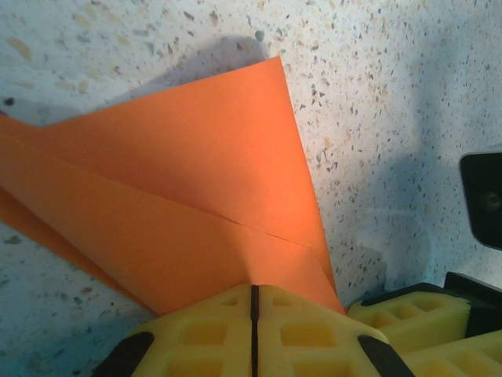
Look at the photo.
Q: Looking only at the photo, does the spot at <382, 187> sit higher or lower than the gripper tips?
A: higher
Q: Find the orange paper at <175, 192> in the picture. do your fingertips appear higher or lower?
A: lower
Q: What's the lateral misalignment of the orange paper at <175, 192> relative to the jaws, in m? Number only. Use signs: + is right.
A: -0.020
